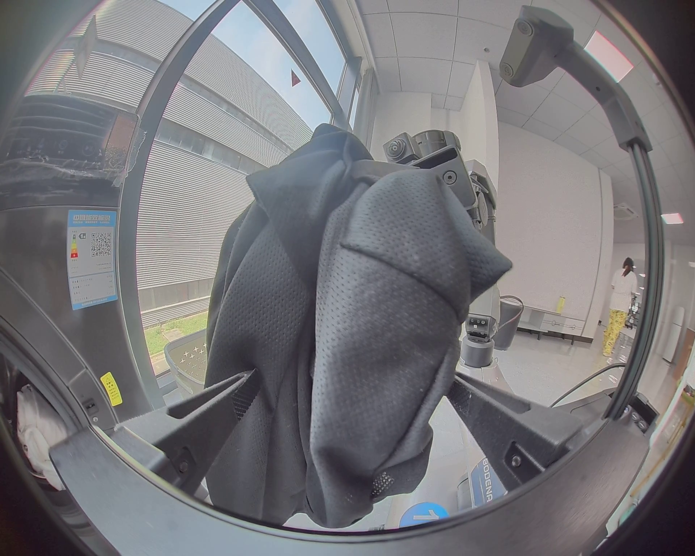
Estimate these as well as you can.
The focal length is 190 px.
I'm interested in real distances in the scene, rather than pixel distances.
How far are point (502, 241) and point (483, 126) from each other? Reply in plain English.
Measured point to point, point (502, 241) and point (483, 126) are 122.0 centimetres apart.

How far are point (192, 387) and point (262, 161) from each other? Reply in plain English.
Measured point to point, point (192, 387) and point (262, 161) are 101.2 centimetres apart.

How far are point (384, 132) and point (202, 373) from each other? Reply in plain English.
Measured point to point, point (384, 132) and point (202, 373) are 246.7 centimetres apart.

